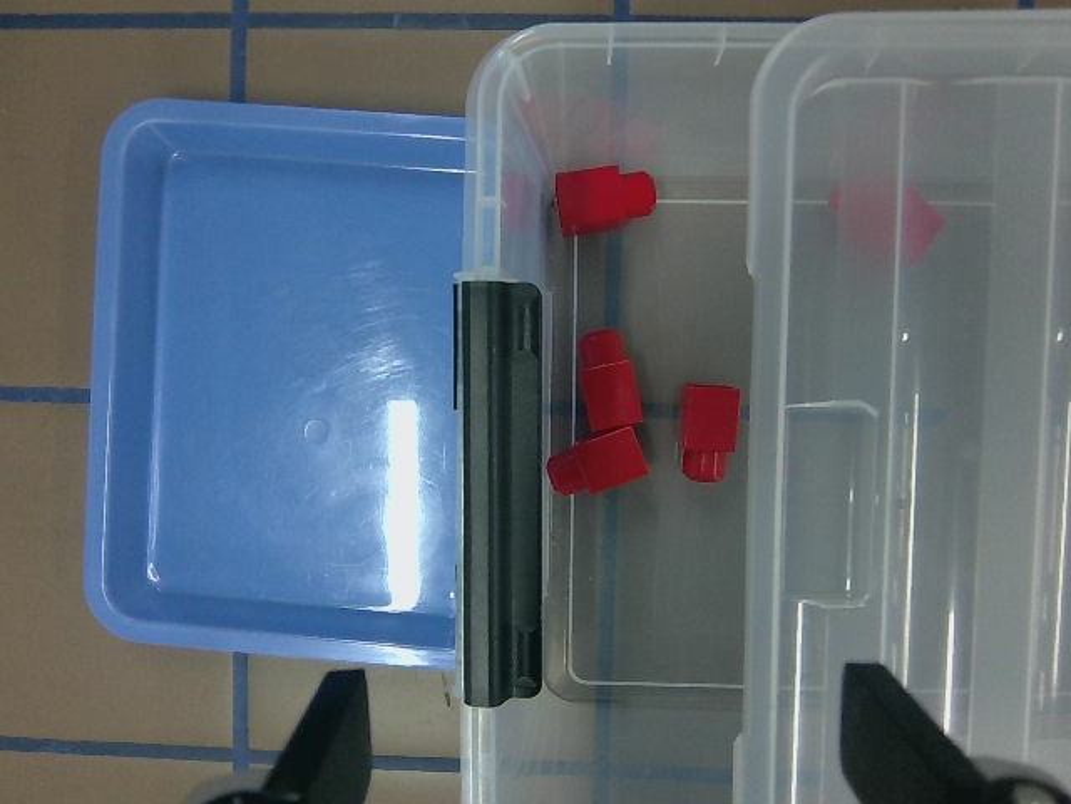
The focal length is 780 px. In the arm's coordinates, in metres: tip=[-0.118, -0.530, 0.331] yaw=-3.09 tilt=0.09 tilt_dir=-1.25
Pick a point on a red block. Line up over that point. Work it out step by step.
Red block: pixel (599, 200)
Spot straight below the gripper: (578, 489)
Gap right in the picture ≈ 0.016 m
Gap up in the picture ≈ 0.169 m
Picture right, in the arm's axes = (cos(yaw), sin(yaw)) = (cos(-3.09), sin(-3.09)) = (-0.999, -0.052)
Picture up, in the arm's axes = (-sin(yaw), cos(yaw)) = (0.052, -0.999)
Move = gap right × picture right + gap up × picture up = 0.016 × (-0.999, -0.052) + 0.169 × (0.052, -0.999) = (-0.007, -0.170) m
Goal = tip + move = (-0.118, -0.530) + (-0.007, -0.170) = (-0.125, -0.700) m
Distance to move = √((-0.007)² + (-0.170)²) = 0.170 m
Already lined up (within 0.02 m)? 0.170 ≥ 0.02, so no
